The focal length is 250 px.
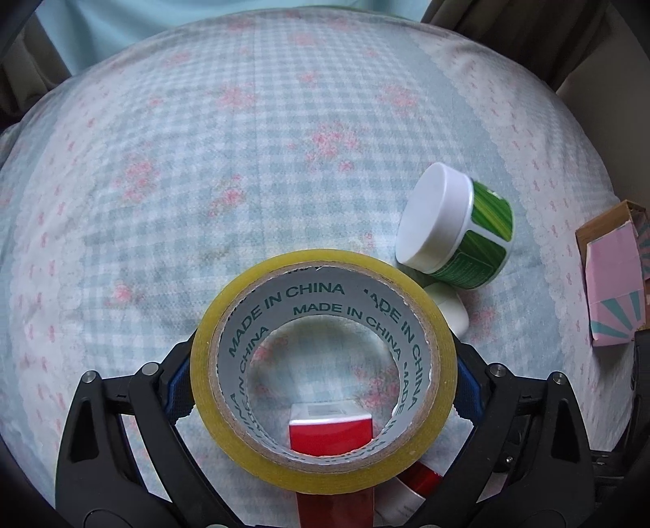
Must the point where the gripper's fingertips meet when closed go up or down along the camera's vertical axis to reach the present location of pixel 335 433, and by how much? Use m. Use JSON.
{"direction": "down", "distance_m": 0.053}

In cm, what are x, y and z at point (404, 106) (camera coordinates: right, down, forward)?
(8.3, -14.8, 22.0)

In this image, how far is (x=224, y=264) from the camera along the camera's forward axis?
0.15 metres

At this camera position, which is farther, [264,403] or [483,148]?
[483,148]

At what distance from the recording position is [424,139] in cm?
20.7

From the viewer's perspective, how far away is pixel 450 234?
4.58 inches

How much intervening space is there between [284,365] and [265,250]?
0.237 ft

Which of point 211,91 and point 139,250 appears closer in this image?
point 139,250

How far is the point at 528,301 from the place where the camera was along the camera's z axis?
169 millimetres

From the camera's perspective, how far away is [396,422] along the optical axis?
0.249ft

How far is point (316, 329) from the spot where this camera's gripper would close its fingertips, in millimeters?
20

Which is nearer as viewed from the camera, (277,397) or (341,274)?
(341,274)

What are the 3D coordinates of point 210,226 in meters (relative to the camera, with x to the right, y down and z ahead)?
(-0.077, -0.015, 0.156)

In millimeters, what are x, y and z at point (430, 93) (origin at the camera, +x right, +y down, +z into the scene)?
(127, -187, 238)

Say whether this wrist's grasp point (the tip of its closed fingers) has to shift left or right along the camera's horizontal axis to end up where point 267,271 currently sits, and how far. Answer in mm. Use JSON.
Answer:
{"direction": "left", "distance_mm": 23}

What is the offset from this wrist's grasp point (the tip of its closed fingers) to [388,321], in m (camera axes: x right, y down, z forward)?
(0.028, -0.003, -0.026)

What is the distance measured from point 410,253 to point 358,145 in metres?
0.11

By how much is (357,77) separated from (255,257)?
22.3 centimetres

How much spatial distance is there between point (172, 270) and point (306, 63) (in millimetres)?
255

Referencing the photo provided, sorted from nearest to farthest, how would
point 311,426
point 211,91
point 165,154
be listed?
point 311,426 → point 165,154 → point 211,91

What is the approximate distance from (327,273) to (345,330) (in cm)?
6.1

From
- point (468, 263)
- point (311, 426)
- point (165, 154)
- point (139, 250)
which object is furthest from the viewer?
point (165, 154)

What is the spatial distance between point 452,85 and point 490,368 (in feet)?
1.14

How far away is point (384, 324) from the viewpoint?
4.21 inches

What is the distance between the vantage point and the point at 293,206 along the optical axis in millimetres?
168

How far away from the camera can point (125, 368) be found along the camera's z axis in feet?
0.38

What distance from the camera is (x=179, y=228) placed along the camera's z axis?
153 mm
